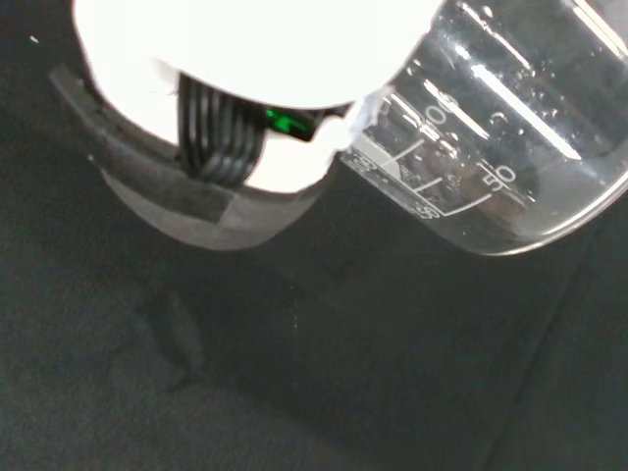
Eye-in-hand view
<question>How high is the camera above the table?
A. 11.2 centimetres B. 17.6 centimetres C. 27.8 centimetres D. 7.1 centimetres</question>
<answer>C</answer>
